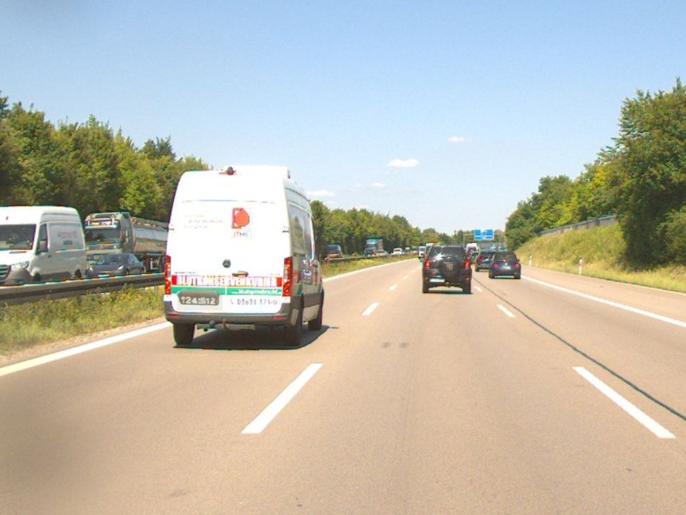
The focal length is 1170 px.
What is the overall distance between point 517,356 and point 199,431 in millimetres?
7744

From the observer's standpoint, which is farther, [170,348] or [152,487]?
[170,348]

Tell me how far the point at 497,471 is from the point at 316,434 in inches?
82.2

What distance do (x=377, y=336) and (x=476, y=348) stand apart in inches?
101

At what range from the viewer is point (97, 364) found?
15.6m

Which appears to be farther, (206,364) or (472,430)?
(206,364)

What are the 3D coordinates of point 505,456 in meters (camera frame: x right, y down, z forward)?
(1.23, 1.43, 8.74)

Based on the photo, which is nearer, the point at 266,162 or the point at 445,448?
the point at 445,448

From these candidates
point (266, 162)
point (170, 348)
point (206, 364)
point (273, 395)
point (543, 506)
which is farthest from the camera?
point (266, 162)

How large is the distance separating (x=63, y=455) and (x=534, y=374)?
7.05 metres

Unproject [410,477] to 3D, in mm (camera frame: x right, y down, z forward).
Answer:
(463, 1418, 7910)

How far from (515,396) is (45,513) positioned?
6323 millimetres

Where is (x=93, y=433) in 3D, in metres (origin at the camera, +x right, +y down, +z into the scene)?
(-2.03, 1.38, 9.85)

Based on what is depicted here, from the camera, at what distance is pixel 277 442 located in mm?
9359

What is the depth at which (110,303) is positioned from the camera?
2560 centimetres

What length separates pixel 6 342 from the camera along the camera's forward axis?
1813cm

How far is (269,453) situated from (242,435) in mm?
898

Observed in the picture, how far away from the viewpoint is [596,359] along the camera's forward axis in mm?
16654

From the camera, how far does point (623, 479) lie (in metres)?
7.81

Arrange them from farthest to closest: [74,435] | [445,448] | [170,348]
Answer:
1. [170,348]
2. [74,435]
3. [445,448]

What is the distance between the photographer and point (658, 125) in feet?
226

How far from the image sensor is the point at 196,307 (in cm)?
1627

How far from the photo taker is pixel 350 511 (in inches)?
273
